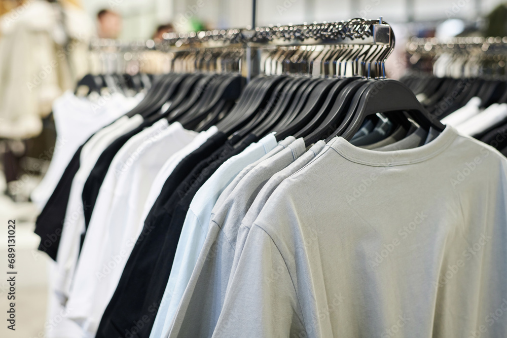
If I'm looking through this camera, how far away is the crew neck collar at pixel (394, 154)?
about 1034mm

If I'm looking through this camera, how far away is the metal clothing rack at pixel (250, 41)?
about 1394mm

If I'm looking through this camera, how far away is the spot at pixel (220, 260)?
about 974mm

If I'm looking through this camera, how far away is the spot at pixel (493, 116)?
about 1286mm

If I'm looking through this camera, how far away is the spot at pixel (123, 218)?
about 1236mm

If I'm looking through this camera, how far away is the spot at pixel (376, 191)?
about 1017mm

